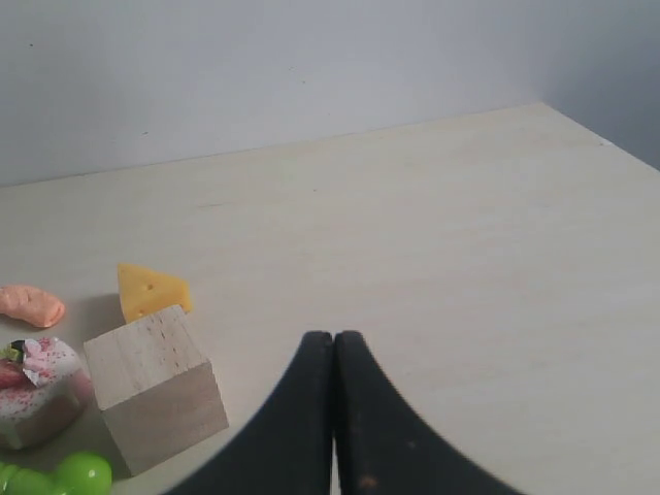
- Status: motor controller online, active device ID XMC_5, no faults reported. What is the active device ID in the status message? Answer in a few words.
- XMC_5
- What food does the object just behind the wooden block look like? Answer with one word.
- Cheese
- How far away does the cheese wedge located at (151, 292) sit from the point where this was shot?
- It's 15.3 in away.
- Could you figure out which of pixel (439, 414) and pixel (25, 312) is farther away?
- I think pixel (25, 312).
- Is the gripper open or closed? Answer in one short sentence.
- The gripper is closed, or very nearly so.
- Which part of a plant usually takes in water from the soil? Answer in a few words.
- The roots
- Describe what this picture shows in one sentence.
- A dark gripper points over a pale wooden table, with a light wooden block and several toy-like food items grouped at the left side.
